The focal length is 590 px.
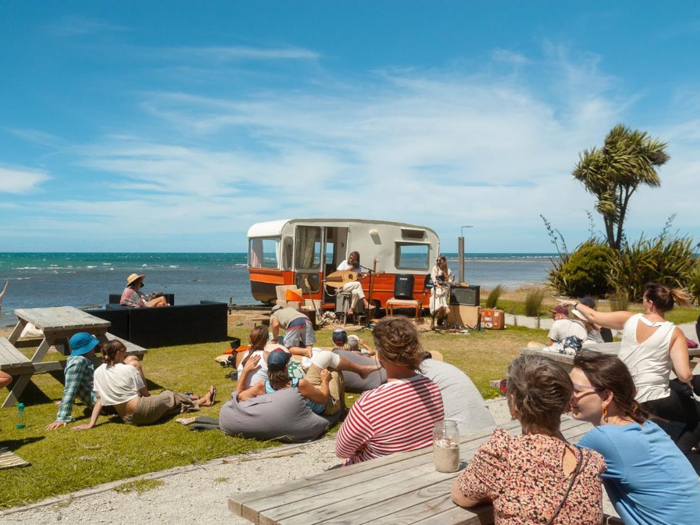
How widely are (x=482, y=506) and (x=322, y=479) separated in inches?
24.3

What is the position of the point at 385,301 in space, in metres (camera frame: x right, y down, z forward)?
(0.78, 0.85, 13.07)

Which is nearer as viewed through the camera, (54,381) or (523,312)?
(54,381)

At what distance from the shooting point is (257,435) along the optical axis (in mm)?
4668

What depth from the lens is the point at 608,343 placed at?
630 centimetres

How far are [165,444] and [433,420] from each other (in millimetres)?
2660

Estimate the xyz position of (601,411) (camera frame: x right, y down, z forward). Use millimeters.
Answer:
(965, 573, 2293)

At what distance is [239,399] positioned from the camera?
4.88m

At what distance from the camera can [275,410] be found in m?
4.59

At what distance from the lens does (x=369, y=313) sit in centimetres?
1204

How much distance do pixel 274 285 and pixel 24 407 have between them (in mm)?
7833

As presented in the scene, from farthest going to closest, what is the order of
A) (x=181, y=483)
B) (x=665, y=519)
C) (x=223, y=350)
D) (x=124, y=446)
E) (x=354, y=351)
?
(x=223, y=350), (x=354, y=351), (x=124, y=446), (x=181, y=483), (x=665, y=519)

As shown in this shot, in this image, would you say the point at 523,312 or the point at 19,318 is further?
the point at 523,312

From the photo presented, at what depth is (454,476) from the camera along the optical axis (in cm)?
232

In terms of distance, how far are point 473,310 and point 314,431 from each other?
7.14m

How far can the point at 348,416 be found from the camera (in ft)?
8.78

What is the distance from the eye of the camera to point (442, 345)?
31.4ft

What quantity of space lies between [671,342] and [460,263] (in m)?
11.7

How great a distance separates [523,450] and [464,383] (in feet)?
5.50

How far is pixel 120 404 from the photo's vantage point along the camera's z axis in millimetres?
5129

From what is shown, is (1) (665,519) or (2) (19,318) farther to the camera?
(2) (19,318)

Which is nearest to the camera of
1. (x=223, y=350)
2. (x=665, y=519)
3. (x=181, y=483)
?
(x=665, y=519)

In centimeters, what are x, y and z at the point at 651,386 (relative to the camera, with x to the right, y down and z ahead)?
(198, 82, 393)
